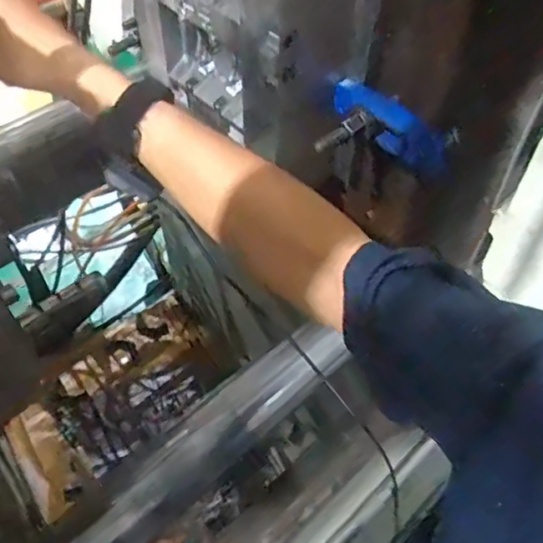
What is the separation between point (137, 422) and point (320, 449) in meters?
0.949

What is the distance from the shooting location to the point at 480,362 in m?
0.322

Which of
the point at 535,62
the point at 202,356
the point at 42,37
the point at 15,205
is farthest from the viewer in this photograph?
the point at 202,356

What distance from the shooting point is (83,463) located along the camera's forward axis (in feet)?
4.545

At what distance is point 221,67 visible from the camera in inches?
25.13

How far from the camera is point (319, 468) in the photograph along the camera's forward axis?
584mm

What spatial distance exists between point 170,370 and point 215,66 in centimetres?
101.8

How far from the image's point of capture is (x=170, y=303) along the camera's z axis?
1.602m

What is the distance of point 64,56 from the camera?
40.6cm

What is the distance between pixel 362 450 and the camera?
0.570 metres

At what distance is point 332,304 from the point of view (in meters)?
0.407

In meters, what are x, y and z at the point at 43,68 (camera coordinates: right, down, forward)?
(-0.165, -0.147, 0.409)

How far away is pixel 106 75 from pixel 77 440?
1.187 m

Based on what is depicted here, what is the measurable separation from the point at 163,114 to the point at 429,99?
289mm

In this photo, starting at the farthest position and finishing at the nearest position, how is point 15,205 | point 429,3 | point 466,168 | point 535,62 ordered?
1. point 15,205
2. point 466,168
3. point 429,3
4. point 535,62

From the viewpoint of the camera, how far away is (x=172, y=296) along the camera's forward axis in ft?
5.274

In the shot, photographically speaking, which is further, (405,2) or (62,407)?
(62,407)

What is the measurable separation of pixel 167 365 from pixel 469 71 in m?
1.190

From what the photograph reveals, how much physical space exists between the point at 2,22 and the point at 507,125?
0.419m

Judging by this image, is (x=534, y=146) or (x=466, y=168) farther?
(x=466, y=168)

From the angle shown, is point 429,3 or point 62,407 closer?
point 429,3

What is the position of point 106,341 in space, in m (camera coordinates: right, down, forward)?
(-0.442, 0.185, 1.554)

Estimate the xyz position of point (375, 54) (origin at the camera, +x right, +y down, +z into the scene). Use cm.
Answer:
(10.5, -21.8, 56.4)
